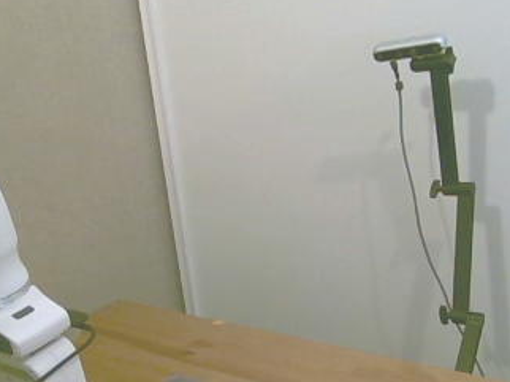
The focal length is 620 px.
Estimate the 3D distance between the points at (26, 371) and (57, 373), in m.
0.045
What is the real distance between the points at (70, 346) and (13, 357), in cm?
5.4
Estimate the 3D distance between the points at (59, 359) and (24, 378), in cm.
5.2
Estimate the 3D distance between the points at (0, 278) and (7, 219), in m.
0.057
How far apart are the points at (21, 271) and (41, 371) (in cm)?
10.5
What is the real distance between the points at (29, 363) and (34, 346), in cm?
1.8
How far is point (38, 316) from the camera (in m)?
0.604
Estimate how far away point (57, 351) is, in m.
0.600
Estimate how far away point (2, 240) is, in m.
0.597
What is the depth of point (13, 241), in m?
0.612
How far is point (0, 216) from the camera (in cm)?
59.7
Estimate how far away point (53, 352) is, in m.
0.597
